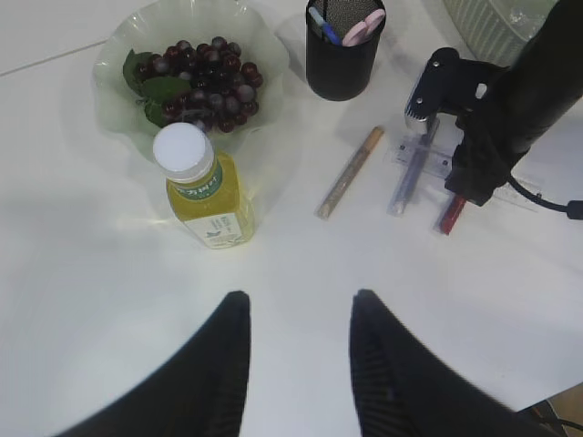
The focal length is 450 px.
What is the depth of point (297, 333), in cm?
46.8
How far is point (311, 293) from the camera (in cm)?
48.0
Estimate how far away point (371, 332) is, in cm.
9.4
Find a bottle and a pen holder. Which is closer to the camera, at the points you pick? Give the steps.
Bottle: pixel (207, 199), depth ≈ 36.1 cm
Pen holder: pixel (339, 70), depth ≈ 48.8 cm
Depths: 36.1 < 48.8
Answer: bottle
